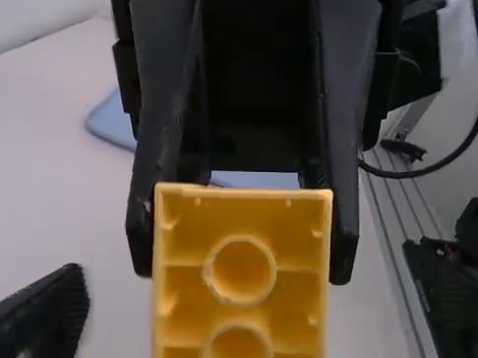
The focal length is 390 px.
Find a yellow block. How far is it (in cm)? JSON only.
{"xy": [242, 254], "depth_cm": 6.4}
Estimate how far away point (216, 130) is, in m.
0.142
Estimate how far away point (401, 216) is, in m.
0.703
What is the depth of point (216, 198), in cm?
6.6
